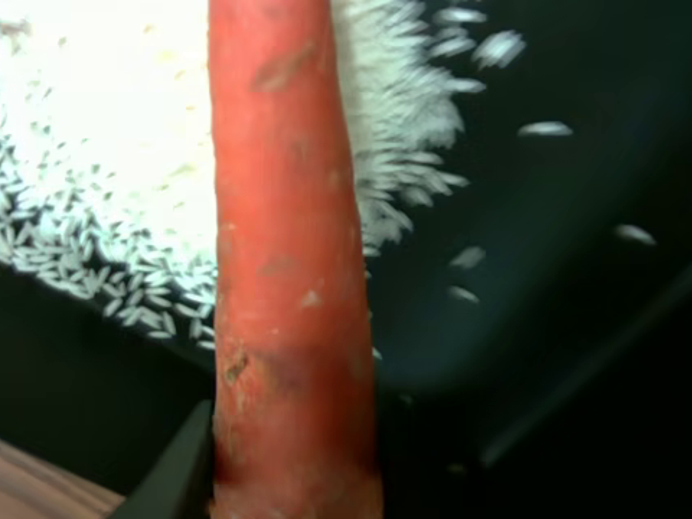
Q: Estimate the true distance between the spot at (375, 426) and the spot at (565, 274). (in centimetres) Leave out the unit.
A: 7
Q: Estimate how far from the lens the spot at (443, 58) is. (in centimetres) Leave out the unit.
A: 11
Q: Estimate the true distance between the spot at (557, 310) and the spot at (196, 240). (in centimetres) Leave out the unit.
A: 10
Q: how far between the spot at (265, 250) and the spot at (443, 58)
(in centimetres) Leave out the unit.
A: 6
